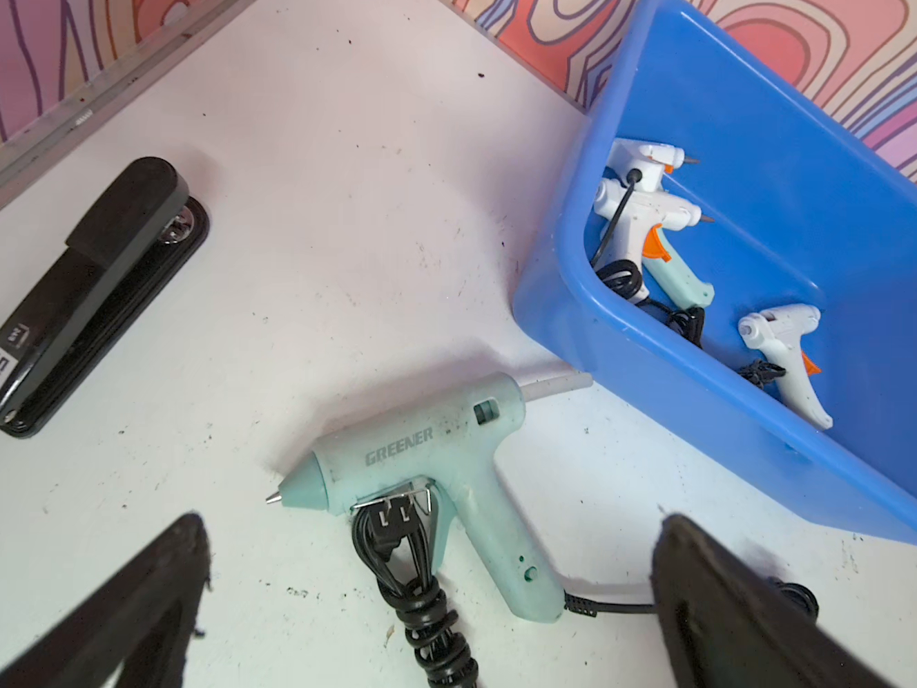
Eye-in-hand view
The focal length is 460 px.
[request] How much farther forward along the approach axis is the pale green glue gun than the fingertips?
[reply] 6 inches more.
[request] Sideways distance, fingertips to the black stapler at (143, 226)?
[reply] Something like 6 inches to the left.
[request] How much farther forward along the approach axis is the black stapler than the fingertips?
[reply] Still 7 inches.
